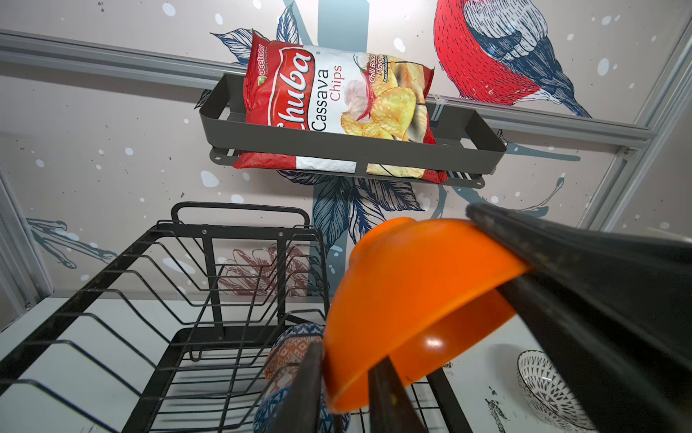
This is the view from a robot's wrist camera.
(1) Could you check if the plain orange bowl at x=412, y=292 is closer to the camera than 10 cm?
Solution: yes
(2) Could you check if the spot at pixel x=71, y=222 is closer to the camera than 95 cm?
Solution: yes
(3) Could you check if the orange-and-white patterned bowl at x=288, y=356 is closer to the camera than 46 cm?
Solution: yes
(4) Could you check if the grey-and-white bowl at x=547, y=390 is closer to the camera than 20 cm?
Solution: no
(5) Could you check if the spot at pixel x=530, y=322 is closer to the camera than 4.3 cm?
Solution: no
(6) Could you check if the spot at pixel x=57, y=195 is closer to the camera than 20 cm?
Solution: no
